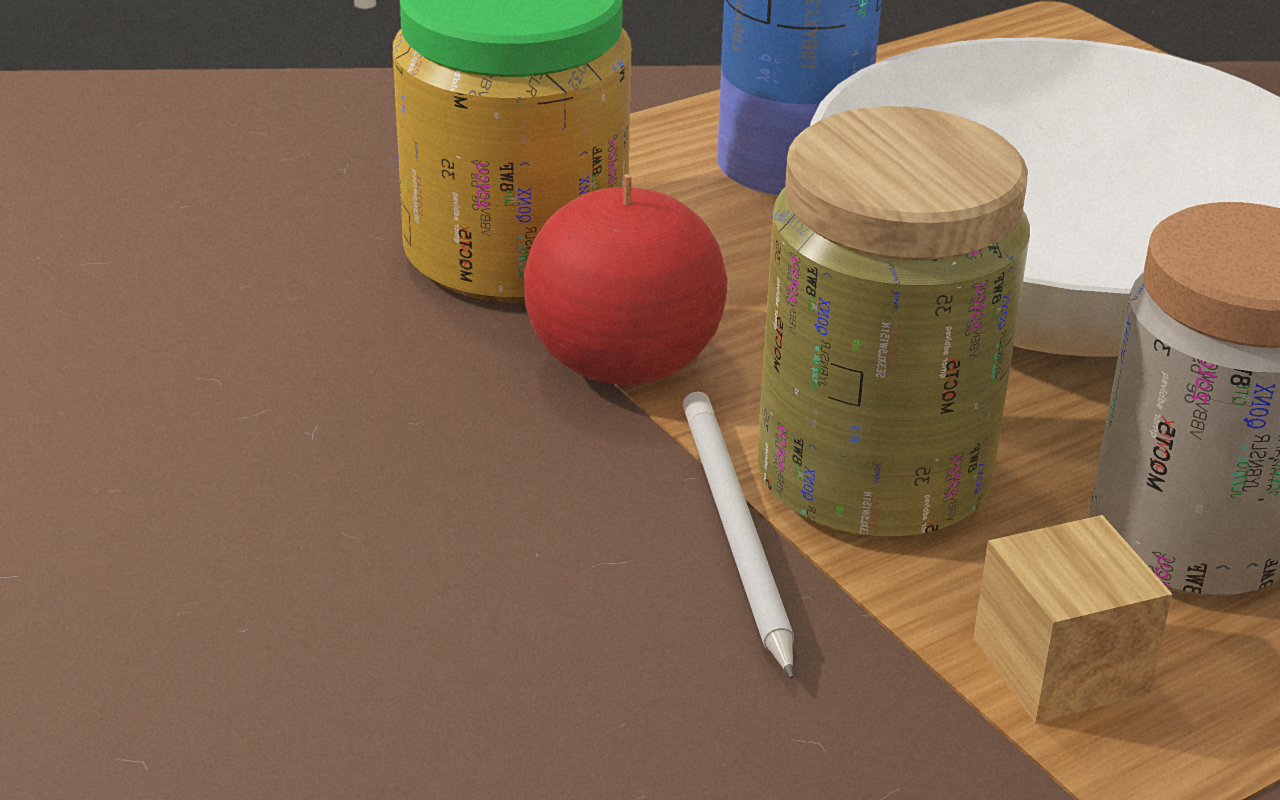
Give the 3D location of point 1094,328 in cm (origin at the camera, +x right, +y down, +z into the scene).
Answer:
(14.5, -2.3, 64.8)

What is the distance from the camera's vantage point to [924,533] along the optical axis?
2.017ft

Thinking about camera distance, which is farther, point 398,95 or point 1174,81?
point 1174,81

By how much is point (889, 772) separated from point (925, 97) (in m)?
0.326

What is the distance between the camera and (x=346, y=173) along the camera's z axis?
2.636 feet

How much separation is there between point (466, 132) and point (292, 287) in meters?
0.097

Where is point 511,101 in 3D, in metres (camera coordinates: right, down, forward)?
(-0.043, -0.099, 0.673)

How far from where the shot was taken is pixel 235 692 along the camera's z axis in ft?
1.830

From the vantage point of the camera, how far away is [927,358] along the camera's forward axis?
57.3 cm

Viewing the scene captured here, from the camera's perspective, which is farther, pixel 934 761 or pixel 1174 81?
pixel 1174 81

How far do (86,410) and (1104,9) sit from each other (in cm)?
219.5

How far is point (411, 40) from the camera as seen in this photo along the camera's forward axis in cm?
68.4

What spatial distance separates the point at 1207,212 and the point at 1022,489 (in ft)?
0.364

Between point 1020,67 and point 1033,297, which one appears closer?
point 1033,297

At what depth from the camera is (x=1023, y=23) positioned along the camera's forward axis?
0.932 metres

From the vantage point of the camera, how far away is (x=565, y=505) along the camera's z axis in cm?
63.0

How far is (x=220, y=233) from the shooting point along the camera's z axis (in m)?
0.763
